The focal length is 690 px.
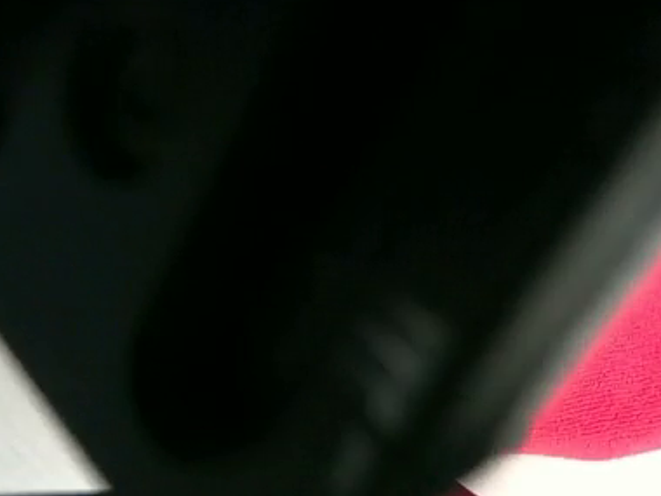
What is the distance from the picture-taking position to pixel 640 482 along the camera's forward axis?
0.201 m

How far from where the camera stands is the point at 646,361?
0.549 feet

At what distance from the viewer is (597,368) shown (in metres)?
0.166

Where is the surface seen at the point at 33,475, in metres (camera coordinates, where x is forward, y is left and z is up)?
(0.185, 0.083, -0.064)

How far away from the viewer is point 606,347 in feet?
0.543

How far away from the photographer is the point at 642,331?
0.167 meters

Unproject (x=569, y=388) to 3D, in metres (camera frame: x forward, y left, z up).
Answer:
(0.166, -0.058, -0.034)

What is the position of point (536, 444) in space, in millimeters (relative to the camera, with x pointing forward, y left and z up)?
(167, -51, -49)

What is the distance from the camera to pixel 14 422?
0.182 meters

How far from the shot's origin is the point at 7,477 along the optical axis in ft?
0.603

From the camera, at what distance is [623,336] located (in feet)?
0.545

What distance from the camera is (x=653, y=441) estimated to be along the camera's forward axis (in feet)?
0.559
